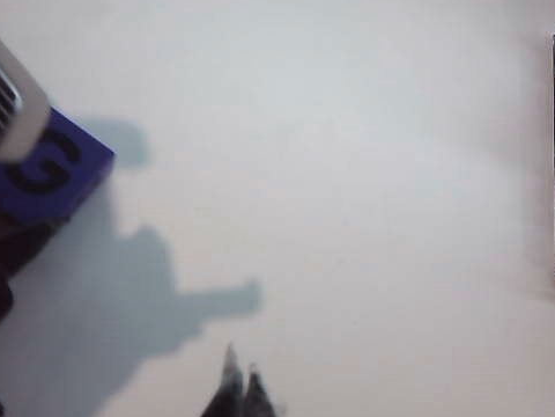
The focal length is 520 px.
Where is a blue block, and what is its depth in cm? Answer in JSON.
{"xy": [45, 188], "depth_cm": 24.5}
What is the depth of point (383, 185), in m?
0.375
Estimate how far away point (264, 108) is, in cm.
34.5
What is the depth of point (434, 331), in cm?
37.8
